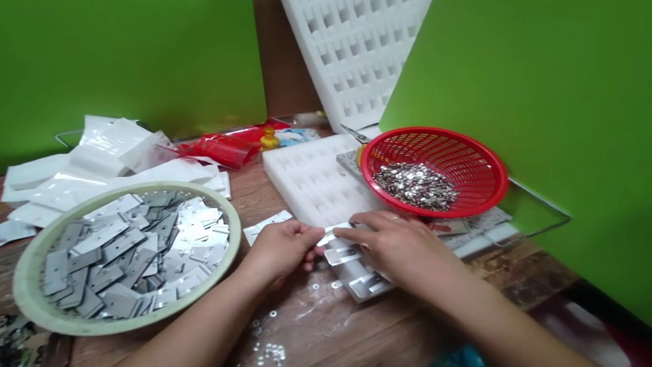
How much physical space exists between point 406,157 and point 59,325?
0.471m

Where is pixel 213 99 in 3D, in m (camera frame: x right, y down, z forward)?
(-0.289, -0.284, 0.640)

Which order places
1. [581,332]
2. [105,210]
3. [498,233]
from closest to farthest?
[105,210], [498,233], [581,332]

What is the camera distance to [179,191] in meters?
0.354

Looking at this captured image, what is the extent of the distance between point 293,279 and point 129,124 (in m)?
0.460

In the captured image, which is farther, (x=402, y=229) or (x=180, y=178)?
(x=180, y=178)

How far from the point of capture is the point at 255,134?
599 mm

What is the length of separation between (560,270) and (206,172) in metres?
0.581

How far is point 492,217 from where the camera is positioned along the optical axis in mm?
363

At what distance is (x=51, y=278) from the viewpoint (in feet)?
0.801

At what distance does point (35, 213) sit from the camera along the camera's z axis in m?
0.342

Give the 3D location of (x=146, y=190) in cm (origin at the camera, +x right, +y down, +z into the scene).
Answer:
(-25.7, 1.4, 34.3)

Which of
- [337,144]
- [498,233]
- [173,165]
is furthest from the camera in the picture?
[337,144]

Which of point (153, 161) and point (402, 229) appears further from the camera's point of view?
point (153, 161)

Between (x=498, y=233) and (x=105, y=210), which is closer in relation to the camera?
(x=105, y=210)

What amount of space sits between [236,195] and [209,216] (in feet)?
0.405

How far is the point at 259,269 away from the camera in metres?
0.242

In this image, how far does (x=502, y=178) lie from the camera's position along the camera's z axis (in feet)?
1.051

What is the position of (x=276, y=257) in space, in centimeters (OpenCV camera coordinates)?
(-5.1, 10.0, 25.3)

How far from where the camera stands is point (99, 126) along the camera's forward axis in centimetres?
41.5

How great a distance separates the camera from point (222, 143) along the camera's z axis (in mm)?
473

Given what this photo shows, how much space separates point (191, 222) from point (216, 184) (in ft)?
0.427

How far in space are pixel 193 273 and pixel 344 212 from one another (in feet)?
0.715
